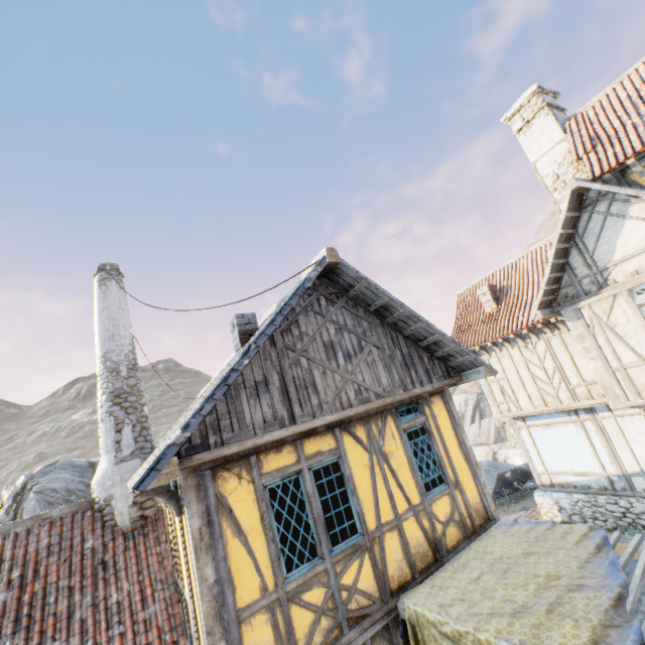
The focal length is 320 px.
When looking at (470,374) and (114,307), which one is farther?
(114,307)

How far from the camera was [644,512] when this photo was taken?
32.3 ft

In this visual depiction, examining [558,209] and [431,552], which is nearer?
[431,552]

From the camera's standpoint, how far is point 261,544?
4539 mm

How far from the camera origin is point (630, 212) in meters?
8.30

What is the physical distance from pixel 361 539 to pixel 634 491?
10.5 meters

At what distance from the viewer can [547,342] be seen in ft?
36.9

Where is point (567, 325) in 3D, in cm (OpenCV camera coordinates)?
(734, 8, 965)

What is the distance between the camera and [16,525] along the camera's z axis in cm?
691

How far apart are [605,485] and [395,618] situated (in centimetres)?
1015

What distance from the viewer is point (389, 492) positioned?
19.0 ft

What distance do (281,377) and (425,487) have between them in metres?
3.63

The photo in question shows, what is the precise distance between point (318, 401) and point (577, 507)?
12015 mm

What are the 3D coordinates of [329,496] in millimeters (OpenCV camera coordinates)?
(107, 2839, 5266)

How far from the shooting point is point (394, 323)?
704 centimetres

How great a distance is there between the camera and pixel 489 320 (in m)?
13.4

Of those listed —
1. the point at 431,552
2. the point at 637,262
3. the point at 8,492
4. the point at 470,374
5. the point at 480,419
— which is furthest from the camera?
the point at 480,419

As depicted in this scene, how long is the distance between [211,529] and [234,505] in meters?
0.40

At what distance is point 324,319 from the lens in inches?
246

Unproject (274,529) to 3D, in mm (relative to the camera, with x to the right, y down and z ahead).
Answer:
(-696, 3013, 4691)

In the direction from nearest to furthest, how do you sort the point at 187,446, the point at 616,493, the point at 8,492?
1. the point at 187,446
2. the point at 616,493
3. the point at 8,492

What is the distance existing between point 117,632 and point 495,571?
6.55 meters

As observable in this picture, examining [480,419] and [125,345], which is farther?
[480,419]
